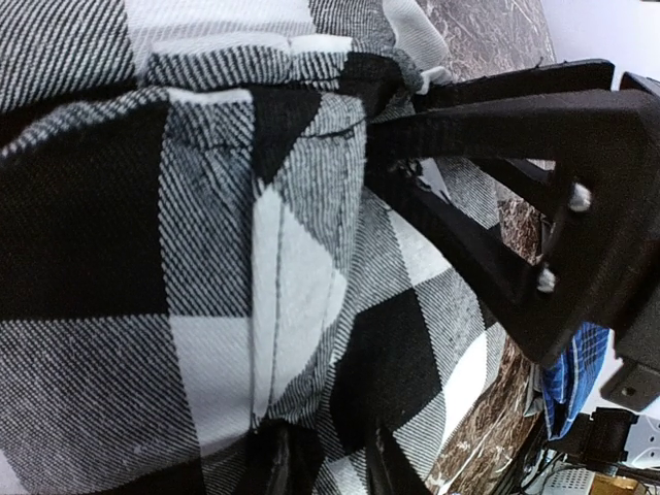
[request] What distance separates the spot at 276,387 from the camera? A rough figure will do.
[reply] Approx. 3 in
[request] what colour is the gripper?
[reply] Black
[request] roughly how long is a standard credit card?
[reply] About 8.6 cm
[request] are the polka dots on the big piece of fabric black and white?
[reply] No polka dots, it's a check pattern
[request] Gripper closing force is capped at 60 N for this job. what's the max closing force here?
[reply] The closing force is capped at 60 N.
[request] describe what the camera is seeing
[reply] A close-up of patterned fabric with a dark gripper up against a fold in it, above a brownish mottled surface.
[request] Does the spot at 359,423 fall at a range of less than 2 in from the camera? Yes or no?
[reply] No
